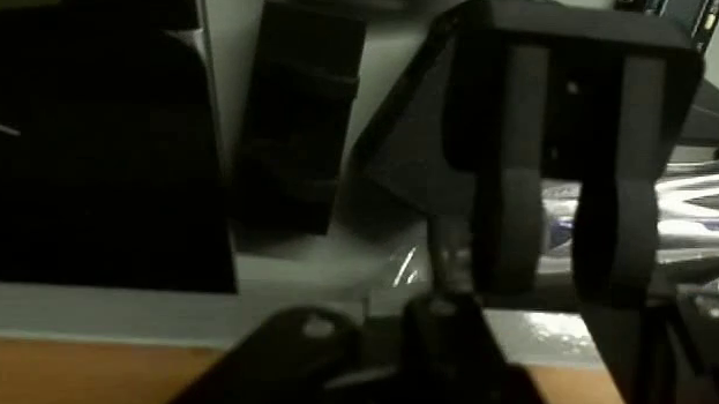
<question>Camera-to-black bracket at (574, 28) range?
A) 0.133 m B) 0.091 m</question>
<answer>A)</answer>
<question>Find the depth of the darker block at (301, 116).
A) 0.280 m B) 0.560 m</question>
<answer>A)</answer>
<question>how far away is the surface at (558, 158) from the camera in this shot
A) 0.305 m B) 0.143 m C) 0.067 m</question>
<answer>B)</answer>
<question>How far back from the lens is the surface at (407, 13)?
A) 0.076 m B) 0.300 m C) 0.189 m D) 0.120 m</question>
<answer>B)</answer>
